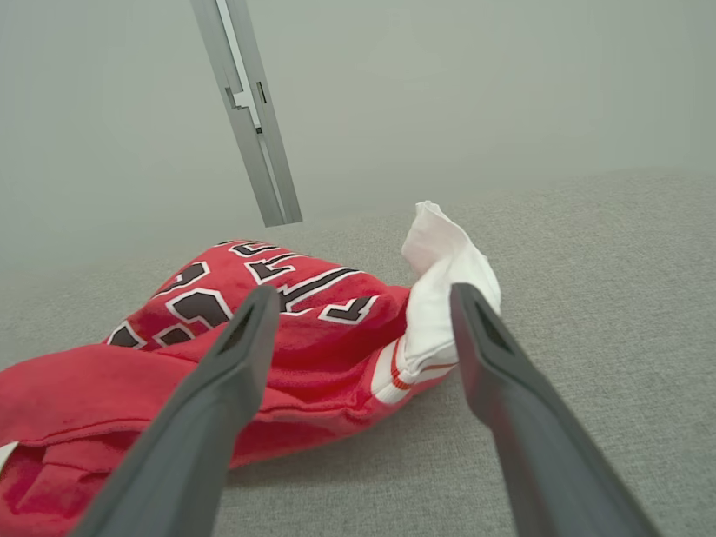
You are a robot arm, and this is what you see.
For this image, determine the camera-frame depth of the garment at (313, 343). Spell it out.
Twenty centimetres
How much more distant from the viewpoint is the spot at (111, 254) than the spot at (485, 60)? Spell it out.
Seventeen centimetres
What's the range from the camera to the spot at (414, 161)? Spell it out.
Seventy-seven centimetres
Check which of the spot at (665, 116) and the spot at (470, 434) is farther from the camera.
The spot at (665, 116)
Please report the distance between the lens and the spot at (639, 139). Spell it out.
Seventy-five centimetres
